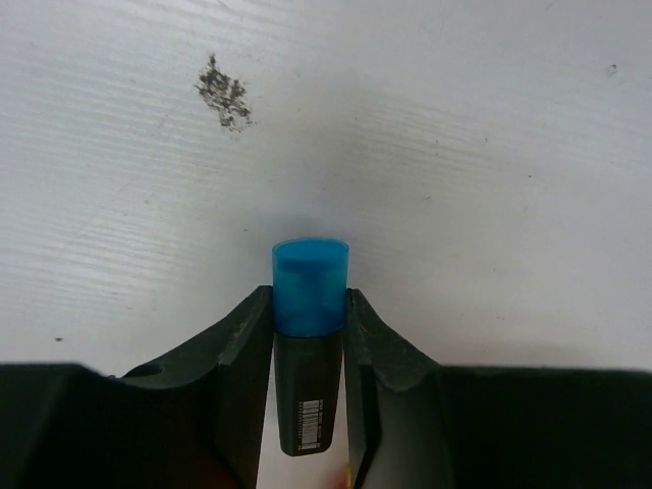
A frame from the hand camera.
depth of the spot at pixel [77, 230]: 14 cm
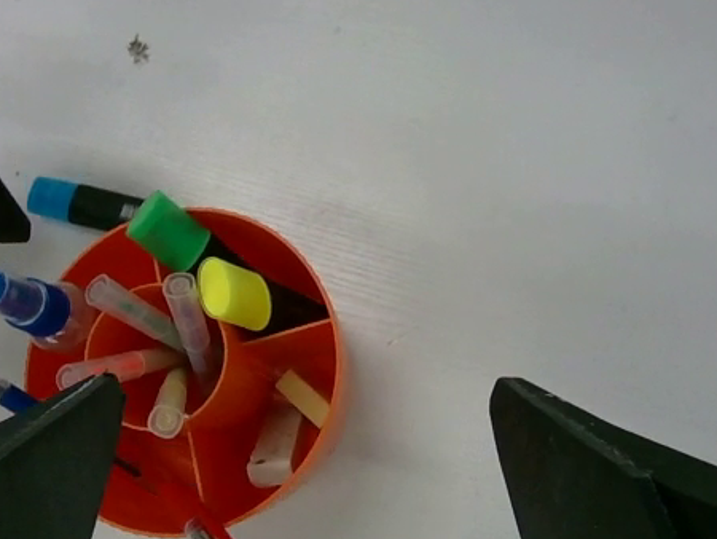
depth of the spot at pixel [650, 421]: 34 cm
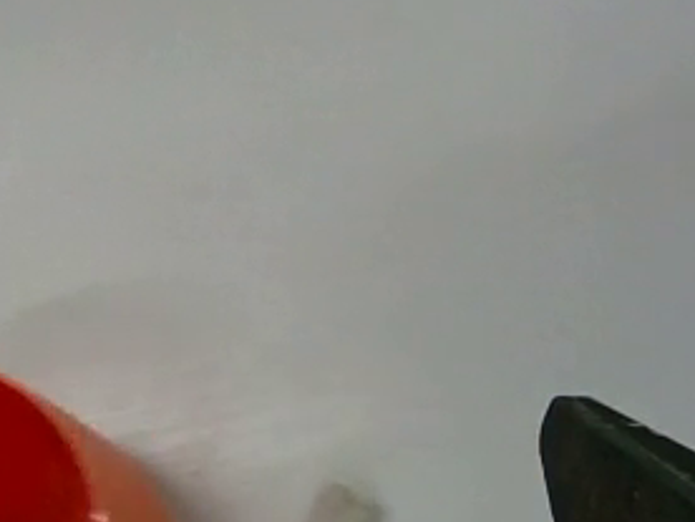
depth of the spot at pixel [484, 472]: 36 cm
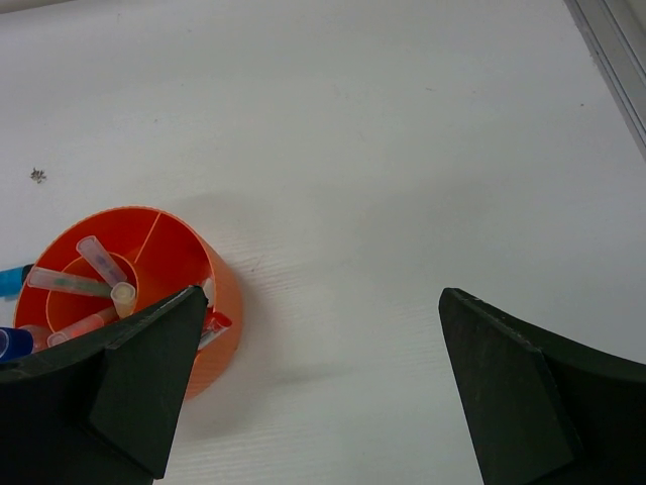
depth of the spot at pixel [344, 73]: 44 cm
